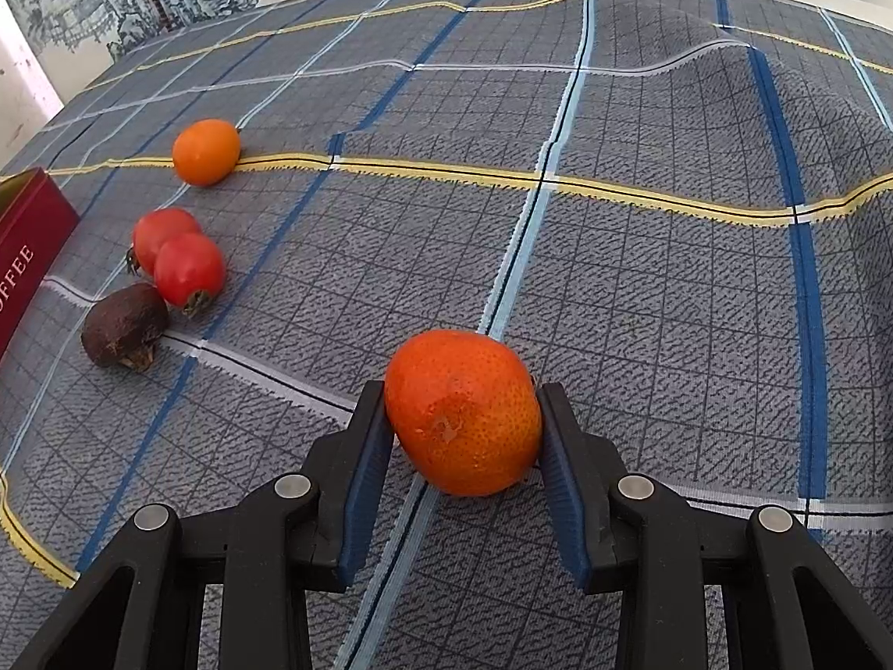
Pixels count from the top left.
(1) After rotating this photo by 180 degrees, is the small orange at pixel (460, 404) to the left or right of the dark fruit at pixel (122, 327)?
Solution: left
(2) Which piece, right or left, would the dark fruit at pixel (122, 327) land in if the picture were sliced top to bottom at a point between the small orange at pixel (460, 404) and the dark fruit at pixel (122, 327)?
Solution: left
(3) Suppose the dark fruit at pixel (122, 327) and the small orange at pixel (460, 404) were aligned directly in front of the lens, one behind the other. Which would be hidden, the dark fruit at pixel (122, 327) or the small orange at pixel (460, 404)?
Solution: the dark fruit
